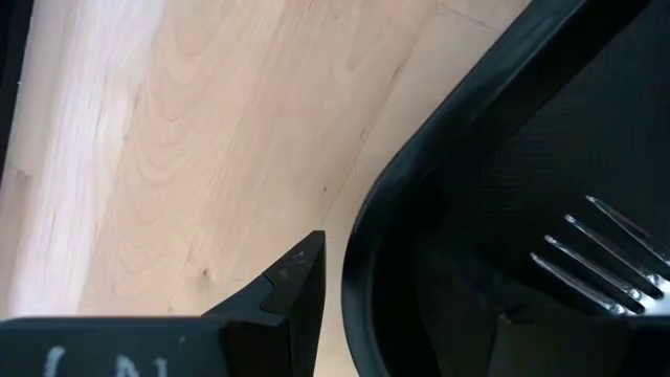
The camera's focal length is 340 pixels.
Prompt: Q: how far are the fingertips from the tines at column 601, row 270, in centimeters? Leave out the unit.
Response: 6.8

